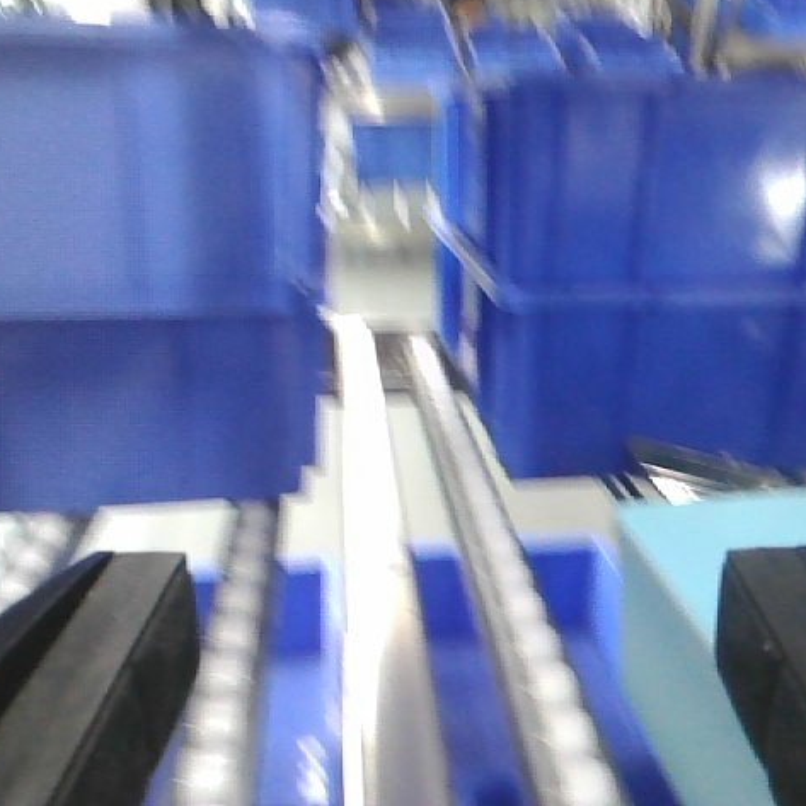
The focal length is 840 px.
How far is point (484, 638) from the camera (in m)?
0.493
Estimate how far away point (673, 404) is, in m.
0.697
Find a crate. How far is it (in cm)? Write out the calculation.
Position in the image: (679, 278)
Opposite edges: (683, 77), (687, 445)
Size in pixels = sqrt((687 - 683)^2 + (445 - 77)^2) = 368 px
True size ≈ 29.5 cm
Depth = focal length * true size / size in pixels = 840 * 29.5 / 368 = 67.3 cm
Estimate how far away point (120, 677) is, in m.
0.091
